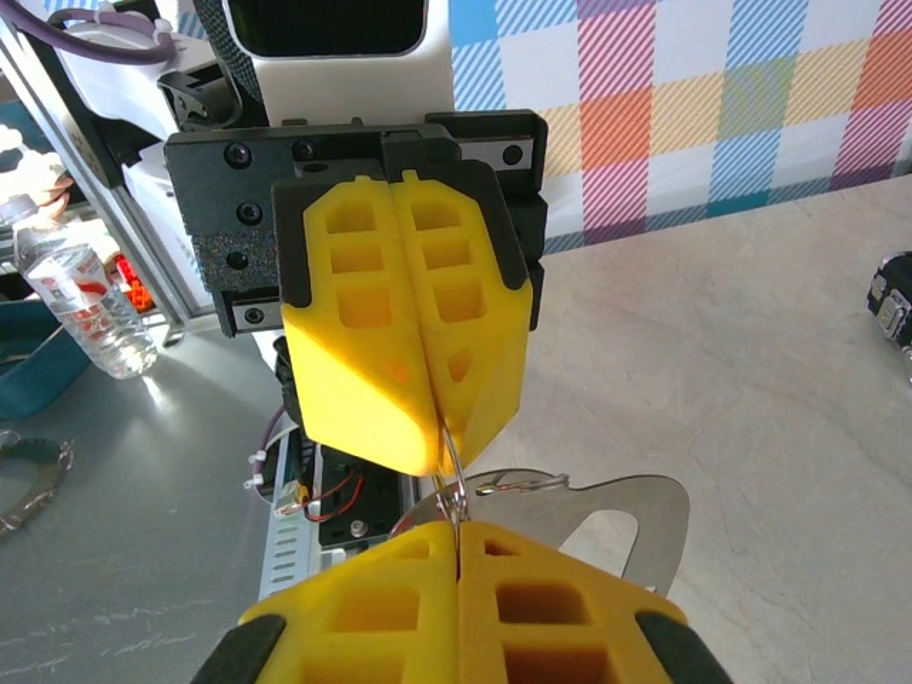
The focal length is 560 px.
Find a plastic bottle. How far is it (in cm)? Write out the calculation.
Pixel: (54, 260)
Opposite edges: (50, 307), (101, 265)
Apparent span = sqrt((101 - 50)^2 + (307 - 265)^2) = 66 px
Actual span: about 7.0 cm
Depth = focal length * actual span / apparent span = 560 * 7.0 / 66 = 59.4 cm
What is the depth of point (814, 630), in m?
0.35
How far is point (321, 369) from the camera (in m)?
0.10
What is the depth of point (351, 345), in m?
0.10
